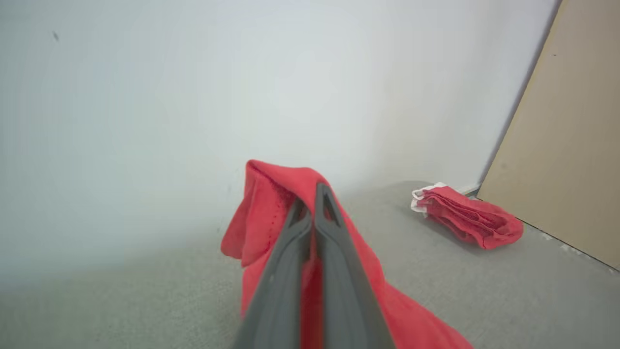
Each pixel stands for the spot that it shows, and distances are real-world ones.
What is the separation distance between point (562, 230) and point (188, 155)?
5.148ft

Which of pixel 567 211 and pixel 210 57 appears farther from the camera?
pixel 567 211

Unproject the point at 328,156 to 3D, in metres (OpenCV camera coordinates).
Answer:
(0.040, -0.069, 0.565)

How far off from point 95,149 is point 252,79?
0.844 feet

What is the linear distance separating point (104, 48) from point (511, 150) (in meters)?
1.55

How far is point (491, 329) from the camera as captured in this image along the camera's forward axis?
23.7 cm

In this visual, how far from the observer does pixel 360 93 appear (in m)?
0.54

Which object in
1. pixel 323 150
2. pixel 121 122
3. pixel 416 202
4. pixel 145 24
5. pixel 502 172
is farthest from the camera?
pixel 502 172

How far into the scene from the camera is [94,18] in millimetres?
264

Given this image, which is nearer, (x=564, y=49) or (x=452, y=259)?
(x=452, y=259)

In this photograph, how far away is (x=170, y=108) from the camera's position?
1.146 feet

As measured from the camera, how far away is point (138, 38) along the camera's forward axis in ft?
0.97

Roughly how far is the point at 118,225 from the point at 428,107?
0.81 m

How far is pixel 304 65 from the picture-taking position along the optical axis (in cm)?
43.7

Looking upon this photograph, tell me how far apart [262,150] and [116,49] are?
26.0 centimetres

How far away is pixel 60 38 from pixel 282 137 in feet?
1.11

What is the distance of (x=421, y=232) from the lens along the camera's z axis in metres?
0.37

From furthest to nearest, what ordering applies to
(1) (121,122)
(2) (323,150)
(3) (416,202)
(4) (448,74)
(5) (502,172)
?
1. (5) (502,172)
2. (4) (448,74)
3. (2) (323,150)
4. (3) (416,202)
5. (1) (121,122)

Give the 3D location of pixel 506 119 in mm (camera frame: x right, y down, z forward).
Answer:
(942, -318, 1093)

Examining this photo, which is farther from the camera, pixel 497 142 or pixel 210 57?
pixel 497 142

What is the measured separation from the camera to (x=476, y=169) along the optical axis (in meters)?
1.14

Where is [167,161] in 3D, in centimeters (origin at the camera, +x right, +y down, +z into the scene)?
(-23.8, -3.9, 37.7)

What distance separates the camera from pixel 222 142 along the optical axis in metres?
0.41
